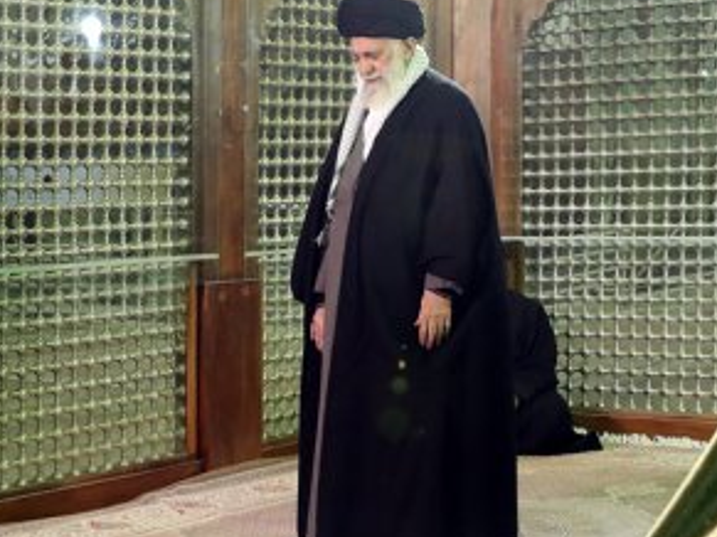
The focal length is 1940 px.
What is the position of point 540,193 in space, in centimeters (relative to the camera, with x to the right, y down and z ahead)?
(66, -27, 695)

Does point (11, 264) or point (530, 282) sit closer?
point (11, 264)

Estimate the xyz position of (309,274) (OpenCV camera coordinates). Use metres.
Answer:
(-0.12, 0.02, 4.76)

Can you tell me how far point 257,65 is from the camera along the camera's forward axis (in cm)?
603

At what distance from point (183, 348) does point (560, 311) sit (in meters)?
1.64

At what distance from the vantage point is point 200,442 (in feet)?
19.3

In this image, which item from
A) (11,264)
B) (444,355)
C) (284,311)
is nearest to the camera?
(444,355)

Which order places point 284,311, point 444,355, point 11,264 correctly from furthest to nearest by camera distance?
point 284,311
point 11,264
point 444,355

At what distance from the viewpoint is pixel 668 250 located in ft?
21.9

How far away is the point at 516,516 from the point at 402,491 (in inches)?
15.2

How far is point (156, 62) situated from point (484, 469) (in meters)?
1.83

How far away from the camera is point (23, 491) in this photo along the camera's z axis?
17.4 ft

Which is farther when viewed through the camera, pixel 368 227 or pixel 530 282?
pixel 530 282

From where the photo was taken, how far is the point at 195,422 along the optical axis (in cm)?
588

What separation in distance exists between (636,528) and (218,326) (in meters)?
1.52

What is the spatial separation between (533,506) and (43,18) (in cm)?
190

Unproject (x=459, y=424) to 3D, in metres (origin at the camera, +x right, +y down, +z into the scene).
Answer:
(0.23, 0.36, 4.46)

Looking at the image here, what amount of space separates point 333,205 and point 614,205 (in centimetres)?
232

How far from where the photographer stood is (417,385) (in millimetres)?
4433

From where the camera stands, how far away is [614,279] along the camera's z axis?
6.80 meters

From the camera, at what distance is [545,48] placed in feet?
22.6

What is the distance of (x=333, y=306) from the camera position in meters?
4.60

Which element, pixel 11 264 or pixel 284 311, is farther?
pixel 284 311
